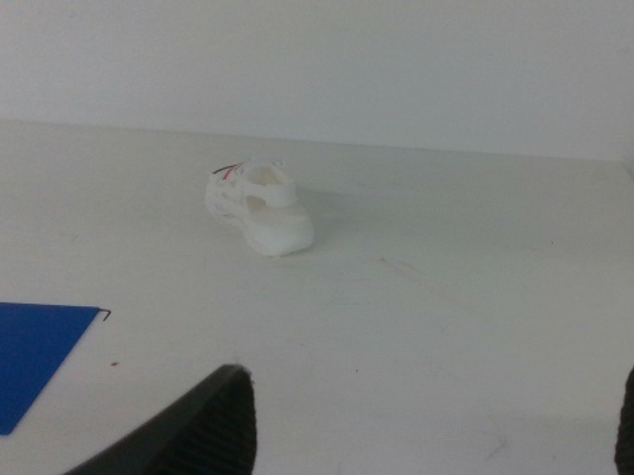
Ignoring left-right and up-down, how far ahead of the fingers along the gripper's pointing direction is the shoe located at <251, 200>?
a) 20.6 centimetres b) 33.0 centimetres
b

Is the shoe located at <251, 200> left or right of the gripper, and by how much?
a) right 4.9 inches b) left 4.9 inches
b

